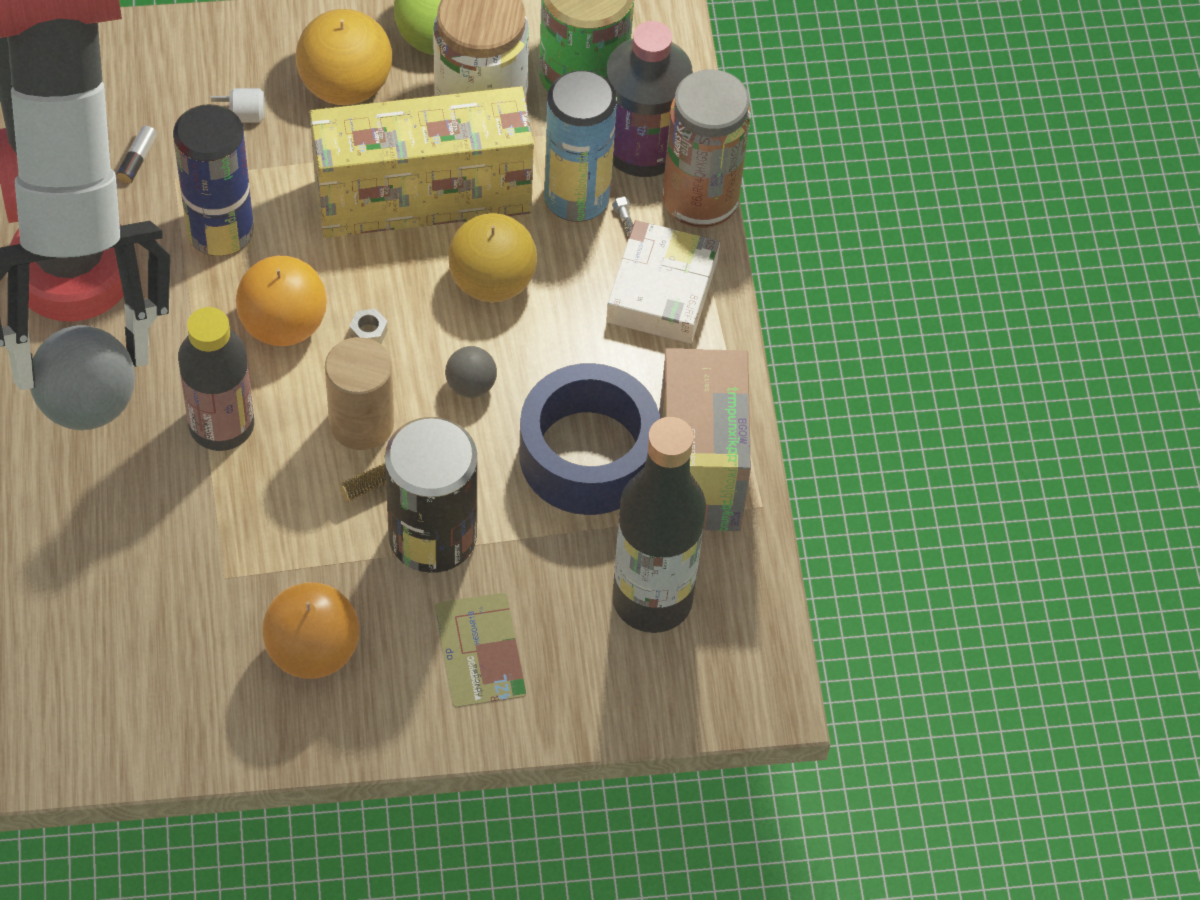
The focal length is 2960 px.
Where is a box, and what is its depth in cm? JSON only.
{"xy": [662, 281], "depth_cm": 230.0}
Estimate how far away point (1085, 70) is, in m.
3.36
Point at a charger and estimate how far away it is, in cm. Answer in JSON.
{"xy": [245, 103], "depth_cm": 237.6}
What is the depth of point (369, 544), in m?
2.20
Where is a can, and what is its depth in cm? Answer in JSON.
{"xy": [579, 145], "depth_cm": 226.8}
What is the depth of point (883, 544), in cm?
303.7
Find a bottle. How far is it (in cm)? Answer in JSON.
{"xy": [659, 533], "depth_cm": 205.1}
